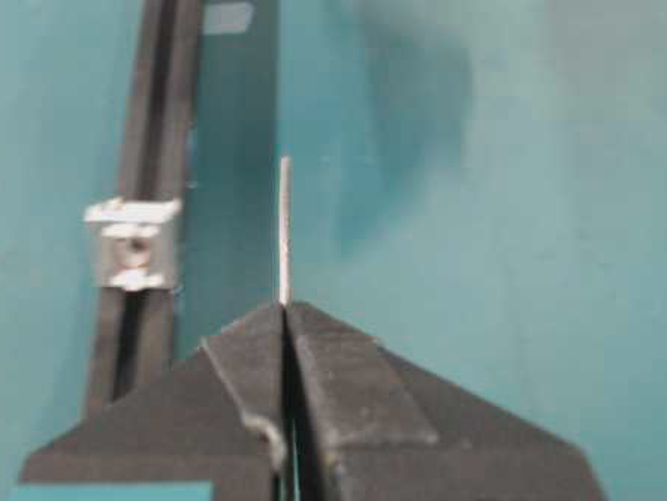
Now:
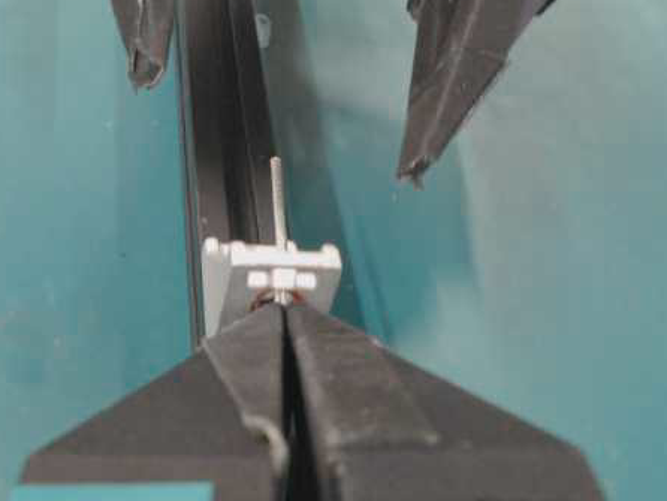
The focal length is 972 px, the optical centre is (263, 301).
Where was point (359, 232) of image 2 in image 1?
[292, 187]
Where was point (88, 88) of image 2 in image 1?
[92, 72]
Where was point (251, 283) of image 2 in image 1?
[107, 232]
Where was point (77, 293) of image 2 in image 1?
[54, 236]
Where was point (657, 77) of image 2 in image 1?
[614, 40]
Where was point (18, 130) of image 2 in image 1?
[32, 109]
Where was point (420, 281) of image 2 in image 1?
[334, 228]
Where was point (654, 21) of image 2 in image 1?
out of view
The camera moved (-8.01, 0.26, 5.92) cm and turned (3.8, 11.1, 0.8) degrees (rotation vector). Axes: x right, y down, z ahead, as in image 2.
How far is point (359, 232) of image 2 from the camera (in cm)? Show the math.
In image 1: (292, 187)
Lens distortion: small
With the camera's turn undone = (292, 187) rotated by (-3.8, -11.1, -0.8) degrees = (101, 252)
Disparity in x = 101 − 359 = -258 px
Pixels from centre = 101 − 263 = -162 px
Depth = (focal length × move right − pixels from centre × move ahead) / disparity = (972 × (-8.01) − (-162) × 5.92) / (-258) = (-7785.72 − (-959.04)) / (-258) = -6826.68 / (-258) = 26.5 cm
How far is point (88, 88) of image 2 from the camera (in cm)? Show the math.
In image 1: (92, 72)
Lens distortion: small
With the camera's turn undone = (92, 72) rotated by (-3.8, -11.1, -0.8) degrees = (-111, 132)
Disparity in x = -111 − 88 = -199 px
Pixels from centre = -111 − 263 = -374 px
Depth = (focal length × move right − pixels from centre × move ahead) / disparity = (972 × (-8.01) − (-374) × 5.92) / (-199) = (-7785.72 − (-2214.08)) / (-199) = -5571.64 / (-199) = 28.0 cm
